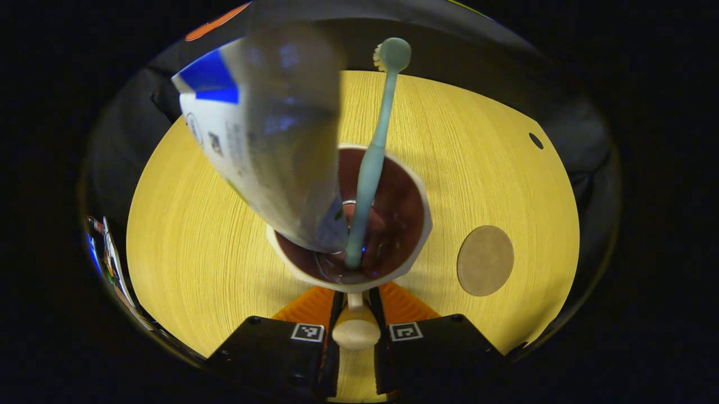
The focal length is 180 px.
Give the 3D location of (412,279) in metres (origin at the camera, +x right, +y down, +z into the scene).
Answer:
(0.065, 0.099, 0.194)

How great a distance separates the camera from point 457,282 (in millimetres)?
190

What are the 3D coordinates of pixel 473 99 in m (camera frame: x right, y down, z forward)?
(0.316, -0.331, 0.327)

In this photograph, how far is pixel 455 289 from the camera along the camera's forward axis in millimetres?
187

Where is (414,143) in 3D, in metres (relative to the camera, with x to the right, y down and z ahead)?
(0.090, -0.114, 0.258)

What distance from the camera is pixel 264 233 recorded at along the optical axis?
21.2 centimetres

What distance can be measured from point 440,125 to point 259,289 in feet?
1.37

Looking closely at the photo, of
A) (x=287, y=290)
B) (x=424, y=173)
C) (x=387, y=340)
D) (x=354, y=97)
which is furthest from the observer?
(x=354, y=97)

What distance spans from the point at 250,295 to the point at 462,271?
285 mm

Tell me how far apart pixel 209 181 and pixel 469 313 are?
1.572 ft

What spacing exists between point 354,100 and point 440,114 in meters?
0.17

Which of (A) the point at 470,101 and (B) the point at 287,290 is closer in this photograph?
(B) the point at 287,290

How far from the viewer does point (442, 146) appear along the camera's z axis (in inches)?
10.21

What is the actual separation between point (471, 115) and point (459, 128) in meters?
0.09

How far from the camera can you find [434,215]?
22.0 cm

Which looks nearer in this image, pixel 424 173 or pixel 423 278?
pixel 423 278

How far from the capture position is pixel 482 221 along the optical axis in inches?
8.57

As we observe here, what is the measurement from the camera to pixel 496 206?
8.91 inches

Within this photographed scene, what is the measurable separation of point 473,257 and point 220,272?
0.36 m

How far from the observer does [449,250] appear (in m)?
0.20

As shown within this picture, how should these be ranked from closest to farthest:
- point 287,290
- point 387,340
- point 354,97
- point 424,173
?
point 387,340 < point 287,290 < point 424,173 < point 354,97

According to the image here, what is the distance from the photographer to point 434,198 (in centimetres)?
22.8

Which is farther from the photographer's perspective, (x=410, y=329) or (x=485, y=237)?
(x=485, y=237)
